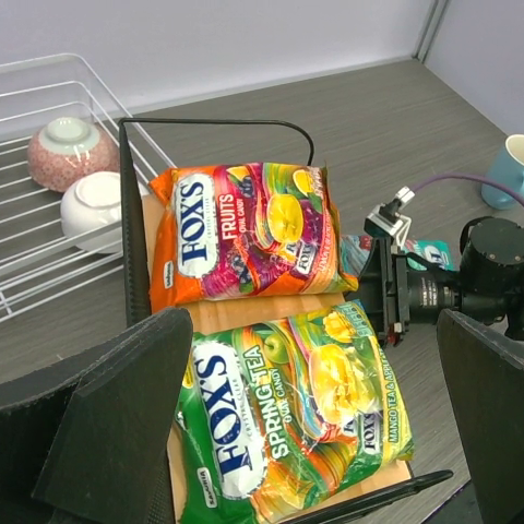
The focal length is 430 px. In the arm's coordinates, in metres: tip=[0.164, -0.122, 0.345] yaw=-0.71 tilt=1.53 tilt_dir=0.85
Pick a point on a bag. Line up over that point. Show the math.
Bag: pixel (292, 414)
Where the gripper would land: (275, 431)
Error right in the image: about 0.010 m
Error up in the image: about 0.011 m
Image right, in the arm's axes = (cos(yaw), sin(yaw)) = (cos(-0.71), sin(-0.71)) = (0.758, -0.652)
Image up, in the arm's axes = (-sin(yaw), cos(yaw)) = (0.652, 0.758)
Move = error right * image right + error up * image up = 0.010 * (0.758, -0.652) + 0.011 * (0.652, 0.758) = (0.015, 0.002) m
Goal = tip + move = (0.164, -0.122) + (0.015, 0.002) = (0.179, -0.120) m
Length of the move = sqrt(0.015^2 + 0.002^2) = 0.015 m
Lined up to begin with (within 0.02 m)? 0.015 < 0.02, so yes
